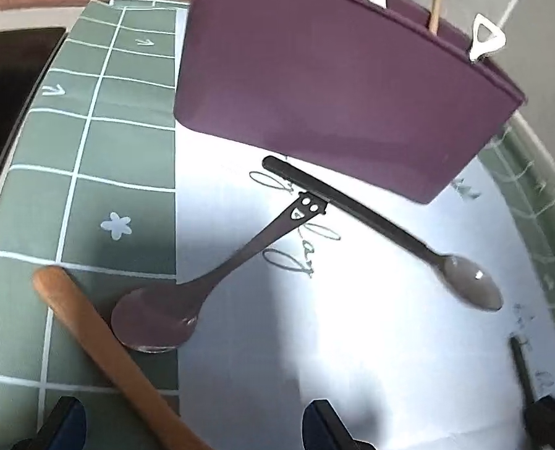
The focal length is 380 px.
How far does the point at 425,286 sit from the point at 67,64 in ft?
0.85

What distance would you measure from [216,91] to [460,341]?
186 mm

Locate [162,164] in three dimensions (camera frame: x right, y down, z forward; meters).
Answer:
(-0.056, -0.032, 0.185)

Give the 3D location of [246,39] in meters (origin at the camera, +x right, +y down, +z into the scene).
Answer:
(-0.010, -0.089, 0.166)

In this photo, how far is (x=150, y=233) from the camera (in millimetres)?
156

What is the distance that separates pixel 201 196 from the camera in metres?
0.18

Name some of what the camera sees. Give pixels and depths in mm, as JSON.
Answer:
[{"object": "metal spoon", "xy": [192, 291], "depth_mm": 147}, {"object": "wooden spoon", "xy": [179, 429], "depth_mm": 107}]

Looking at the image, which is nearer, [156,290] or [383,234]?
[156,290]

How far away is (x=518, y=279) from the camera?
25.6 cm

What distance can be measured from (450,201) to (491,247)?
0.05m

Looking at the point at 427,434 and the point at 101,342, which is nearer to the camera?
the point at 101,342

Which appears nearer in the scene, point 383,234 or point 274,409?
point 274,409

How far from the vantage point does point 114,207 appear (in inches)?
6.16

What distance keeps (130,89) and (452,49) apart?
18.4 cm

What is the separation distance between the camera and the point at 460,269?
0.695 feet

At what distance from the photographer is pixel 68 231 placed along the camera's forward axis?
5.48 inches

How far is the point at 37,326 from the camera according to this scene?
0.363 ft

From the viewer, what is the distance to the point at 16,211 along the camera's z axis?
13.4cm
